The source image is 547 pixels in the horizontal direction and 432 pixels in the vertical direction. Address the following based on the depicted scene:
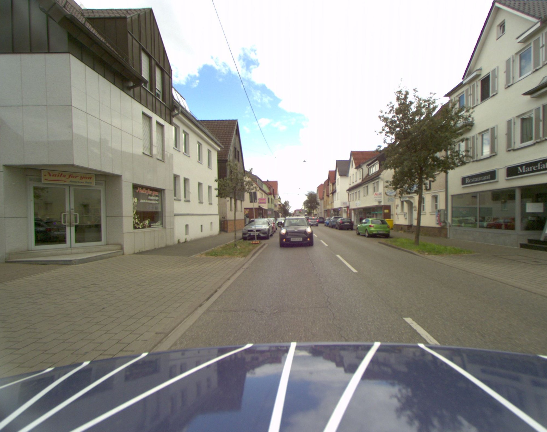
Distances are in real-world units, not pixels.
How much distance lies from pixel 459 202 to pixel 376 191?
1397 cm

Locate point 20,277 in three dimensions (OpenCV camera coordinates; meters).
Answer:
(-6.46, 1.58, 6.98)

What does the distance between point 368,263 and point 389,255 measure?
245cm

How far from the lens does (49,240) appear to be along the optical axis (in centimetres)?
1174

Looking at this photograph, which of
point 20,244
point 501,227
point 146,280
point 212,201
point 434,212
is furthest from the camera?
point 212,201

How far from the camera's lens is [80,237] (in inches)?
467

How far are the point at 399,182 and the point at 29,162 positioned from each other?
1416cm

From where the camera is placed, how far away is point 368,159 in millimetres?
37248

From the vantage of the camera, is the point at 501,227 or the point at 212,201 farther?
the point at 212,201

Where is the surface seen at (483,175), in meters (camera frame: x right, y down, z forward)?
(10.58, -2.04, 11.58)

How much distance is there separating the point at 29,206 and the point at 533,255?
17.6 m

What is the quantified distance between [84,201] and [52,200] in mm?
1747

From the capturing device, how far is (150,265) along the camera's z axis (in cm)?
856

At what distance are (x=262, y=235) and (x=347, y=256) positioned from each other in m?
8.01

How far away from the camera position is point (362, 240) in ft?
54.7

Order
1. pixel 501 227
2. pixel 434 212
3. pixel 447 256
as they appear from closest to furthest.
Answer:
pixel 447 256, pixel 501 227, pixel 434 212

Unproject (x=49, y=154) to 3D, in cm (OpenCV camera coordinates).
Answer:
(-631, -173, 768)

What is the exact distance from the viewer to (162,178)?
12417 millimetres

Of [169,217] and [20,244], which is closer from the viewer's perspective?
[20,244]

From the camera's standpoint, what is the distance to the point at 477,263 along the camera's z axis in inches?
307

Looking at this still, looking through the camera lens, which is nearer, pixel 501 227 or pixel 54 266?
pixel 54 266

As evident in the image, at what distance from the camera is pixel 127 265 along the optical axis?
8606 millimetres

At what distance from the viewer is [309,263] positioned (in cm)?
859
